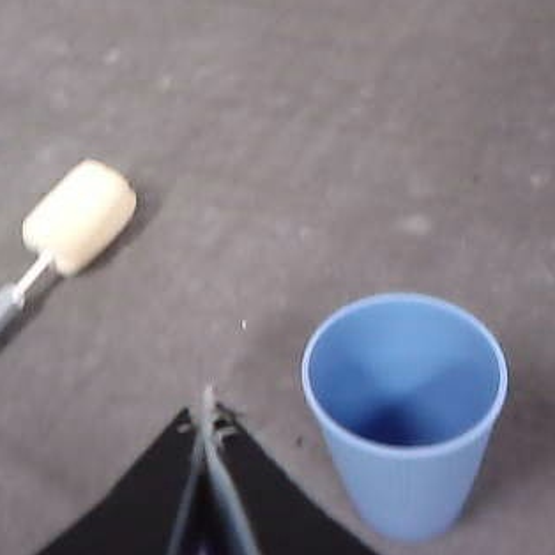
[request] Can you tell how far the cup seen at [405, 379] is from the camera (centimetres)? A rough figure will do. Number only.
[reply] 39
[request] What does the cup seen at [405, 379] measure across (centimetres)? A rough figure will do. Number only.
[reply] 8
